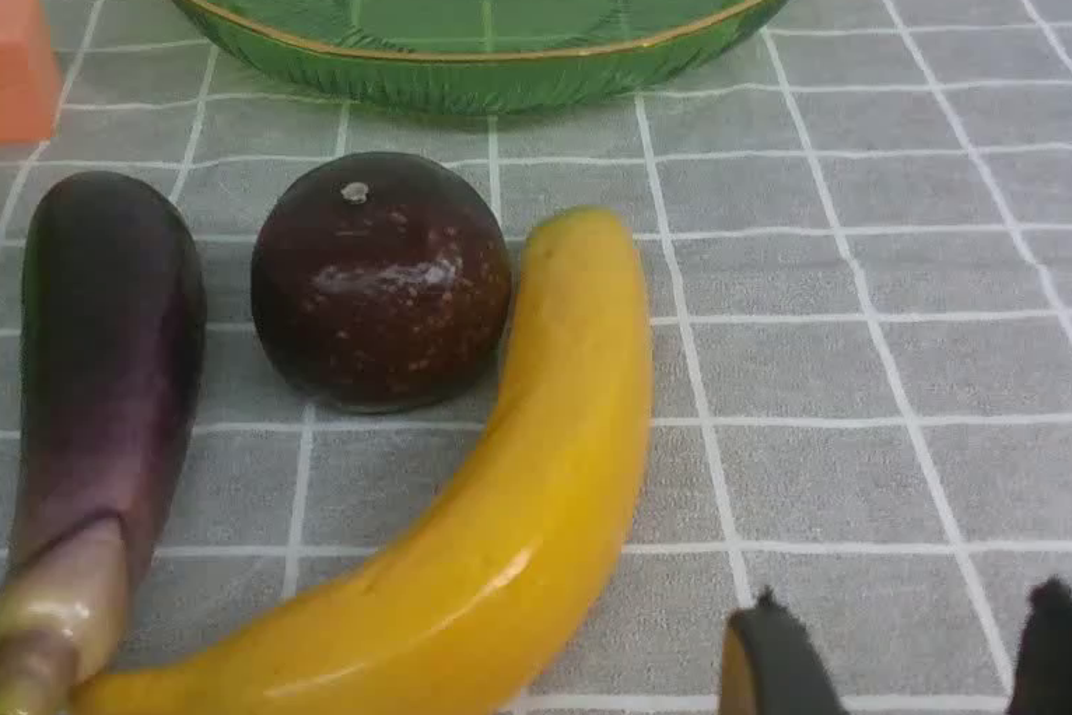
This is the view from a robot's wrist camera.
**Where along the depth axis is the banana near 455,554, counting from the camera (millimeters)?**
237 mm.

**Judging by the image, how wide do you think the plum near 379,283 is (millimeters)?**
65 mm.

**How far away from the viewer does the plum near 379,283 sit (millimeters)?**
297 mm.

